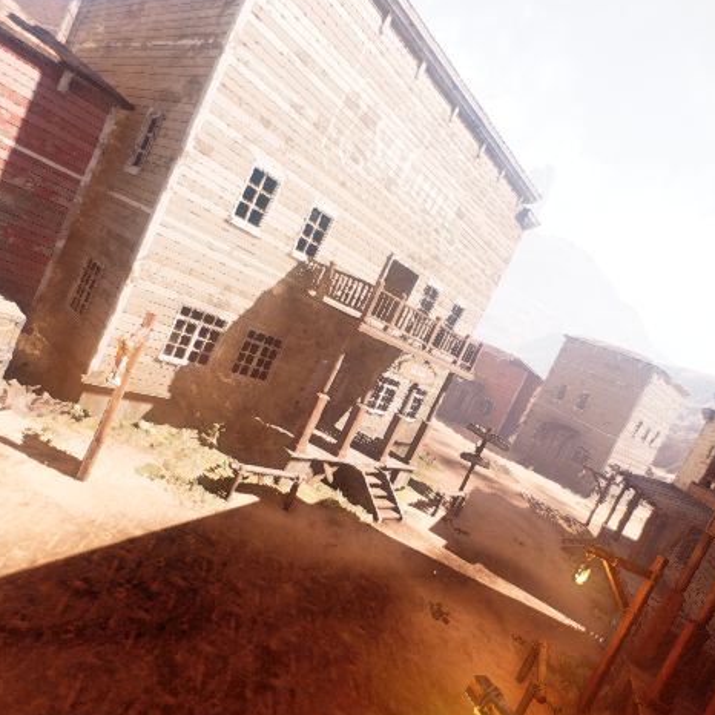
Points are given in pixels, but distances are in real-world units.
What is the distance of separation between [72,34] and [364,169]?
493 inches

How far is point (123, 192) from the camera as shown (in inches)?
514

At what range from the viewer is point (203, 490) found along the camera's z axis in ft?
35.7

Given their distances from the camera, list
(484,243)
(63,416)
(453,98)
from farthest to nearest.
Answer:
(484,243)
(453,98)
(63,416)

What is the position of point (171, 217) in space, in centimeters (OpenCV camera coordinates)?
(-413, -313, 1185)

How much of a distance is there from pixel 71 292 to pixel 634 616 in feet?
48.9

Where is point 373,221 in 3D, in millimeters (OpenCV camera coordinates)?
(584, -4206, 15648)

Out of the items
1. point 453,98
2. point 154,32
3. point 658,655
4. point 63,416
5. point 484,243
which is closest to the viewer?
point 658,655

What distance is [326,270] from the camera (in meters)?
13.9

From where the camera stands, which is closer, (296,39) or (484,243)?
(296,39)

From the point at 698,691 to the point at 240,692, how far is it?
946cm

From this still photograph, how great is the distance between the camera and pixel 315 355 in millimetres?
16097

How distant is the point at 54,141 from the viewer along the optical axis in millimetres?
12569

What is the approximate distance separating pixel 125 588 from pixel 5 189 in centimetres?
984

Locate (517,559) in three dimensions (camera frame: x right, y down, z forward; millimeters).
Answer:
(5340, 6702, 15430)

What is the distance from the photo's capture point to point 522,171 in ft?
62.8

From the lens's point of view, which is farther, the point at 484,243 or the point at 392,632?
the point at 484,243

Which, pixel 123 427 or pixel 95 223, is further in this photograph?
pixel 95 223

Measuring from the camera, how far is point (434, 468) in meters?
22.6

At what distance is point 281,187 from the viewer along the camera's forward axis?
13250mm

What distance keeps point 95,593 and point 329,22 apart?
12964 mm

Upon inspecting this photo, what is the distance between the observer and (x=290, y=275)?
47.4 ft

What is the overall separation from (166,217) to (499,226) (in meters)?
13.2
